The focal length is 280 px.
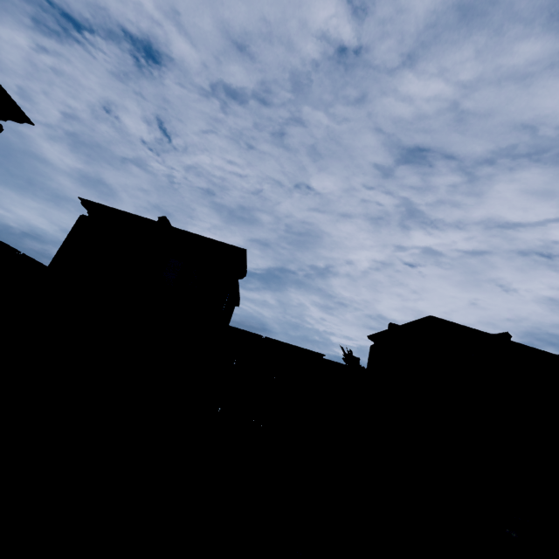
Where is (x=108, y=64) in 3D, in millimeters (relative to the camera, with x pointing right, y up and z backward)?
(-47386, 59747, -77562)

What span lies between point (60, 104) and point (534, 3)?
127m

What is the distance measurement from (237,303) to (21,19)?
317 feet

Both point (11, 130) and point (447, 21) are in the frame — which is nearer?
point (11, 130)

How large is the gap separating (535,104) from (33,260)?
375 feet

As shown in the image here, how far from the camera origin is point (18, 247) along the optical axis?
7488cm

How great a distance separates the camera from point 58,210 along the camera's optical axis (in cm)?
7850

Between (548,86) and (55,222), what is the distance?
140 m

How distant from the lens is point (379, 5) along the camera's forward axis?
259 feet

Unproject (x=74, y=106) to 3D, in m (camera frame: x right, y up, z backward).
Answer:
(-56.70, 47.75, -77.38)

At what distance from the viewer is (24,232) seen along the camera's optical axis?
248 feet

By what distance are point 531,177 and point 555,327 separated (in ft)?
139

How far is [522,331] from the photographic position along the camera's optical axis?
7969 centimetres

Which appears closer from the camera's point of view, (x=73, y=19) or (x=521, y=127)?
(x=73, y=19)

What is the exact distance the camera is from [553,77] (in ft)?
244

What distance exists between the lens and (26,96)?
7269 centimetres

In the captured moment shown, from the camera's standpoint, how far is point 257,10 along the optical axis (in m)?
79.9

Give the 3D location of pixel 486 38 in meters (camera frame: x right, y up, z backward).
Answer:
(56.63, 65.97, -76.62)

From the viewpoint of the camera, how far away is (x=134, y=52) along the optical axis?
7831cm

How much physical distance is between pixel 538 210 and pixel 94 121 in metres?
129
